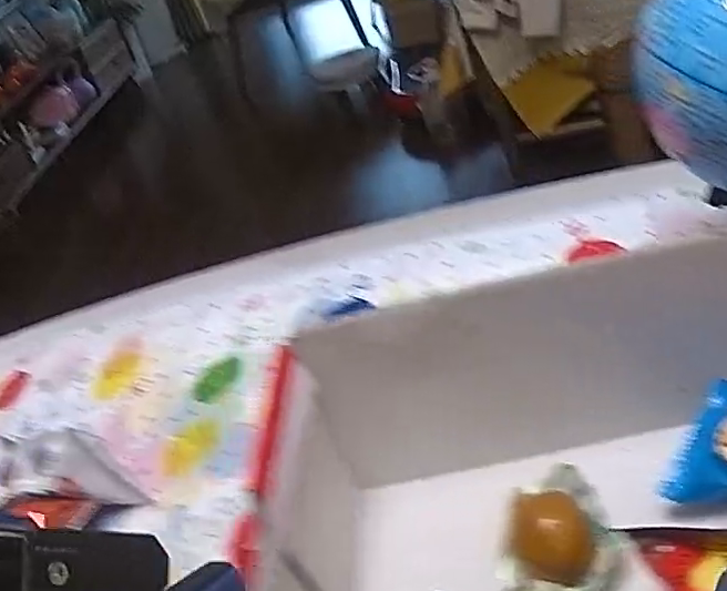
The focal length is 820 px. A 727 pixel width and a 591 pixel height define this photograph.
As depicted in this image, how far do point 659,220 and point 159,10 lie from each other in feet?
15.277

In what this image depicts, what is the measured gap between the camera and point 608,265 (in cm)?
35.5

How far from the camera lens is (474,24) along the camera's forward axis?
6.209 ft

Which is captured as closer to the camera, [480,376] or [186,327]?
[480,376]

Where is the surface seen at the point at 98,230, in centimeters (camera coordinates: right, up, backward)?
(-98.2, 25.3, -294.4)

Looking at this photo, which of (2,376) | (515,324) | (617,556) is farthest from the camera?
(2,376)

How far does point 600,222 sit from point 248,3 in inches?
126.18

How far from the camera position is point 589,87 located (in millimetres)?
2032

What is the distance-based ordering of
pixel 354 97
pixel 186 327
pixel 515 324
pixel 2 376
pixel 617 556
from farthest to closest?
pixel 354 97 > pixel 2 376 > pixel 186 327 > pixel 515 324 > pixel 617 556

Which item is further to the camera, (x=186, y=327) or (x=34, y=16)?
(x=34, y=16)

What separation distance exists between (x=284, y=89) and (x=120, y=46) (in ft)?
4.826

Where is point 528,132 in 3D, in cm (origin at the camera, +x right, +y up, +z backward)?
(41.7, 42.8, -209.3)

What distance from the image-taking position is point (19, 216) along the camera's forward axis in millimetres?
3363

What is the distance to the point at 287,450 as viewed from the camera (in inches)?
13.84

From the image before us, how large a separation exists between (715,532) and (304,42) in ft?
12.890

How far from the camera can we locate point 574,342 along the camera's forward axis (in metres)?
0.377

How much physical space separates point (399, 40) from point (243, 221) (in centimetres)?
106.8

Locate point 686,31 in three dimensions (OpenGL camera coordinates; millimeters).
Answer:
(151, 131, -364)

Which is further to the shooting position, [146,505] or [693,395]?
[146,505]

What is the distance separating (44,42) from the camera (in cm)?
398.8

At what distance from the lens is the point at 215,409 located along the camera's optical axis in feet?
1.815

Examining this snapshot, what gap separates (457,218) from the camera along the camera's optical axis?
0.643 m

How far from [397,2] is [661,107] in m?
2.993
